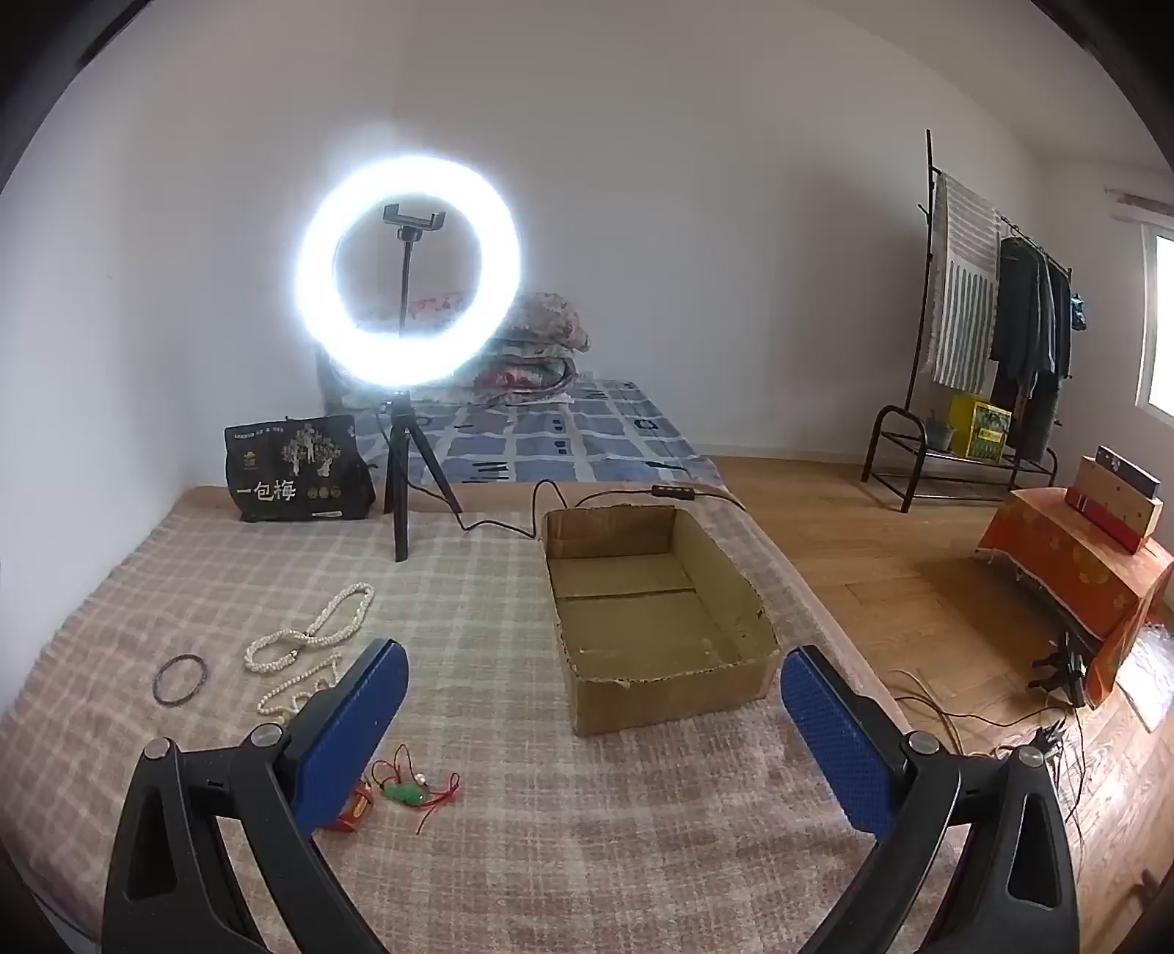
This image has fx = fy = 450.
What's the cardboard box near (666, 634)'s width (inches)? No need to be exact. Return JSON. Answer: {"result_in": 7}
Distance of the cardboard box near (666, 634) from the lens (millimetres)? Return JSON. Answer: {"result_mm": 415}
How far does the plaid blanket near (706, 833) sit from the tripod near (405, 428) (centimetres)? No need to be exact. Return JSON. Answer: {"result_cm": 52}
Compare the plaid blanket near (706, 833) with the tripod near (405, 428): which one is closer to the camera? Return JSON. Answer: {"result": "plaid blanket"}
